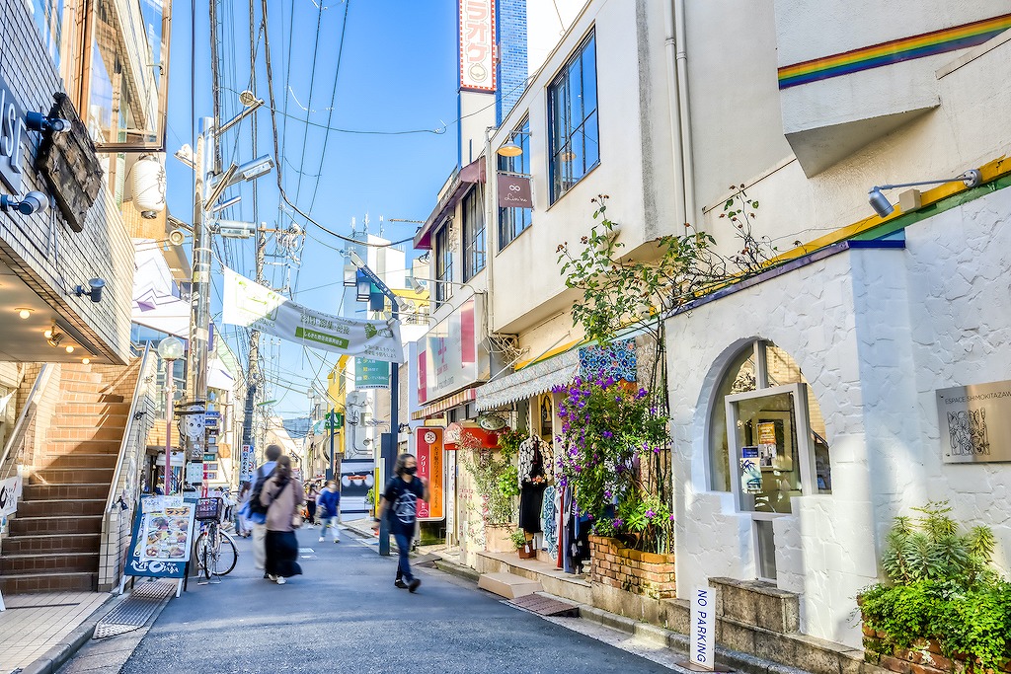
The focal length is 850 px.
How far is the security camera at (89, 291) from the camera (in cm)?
1040.6
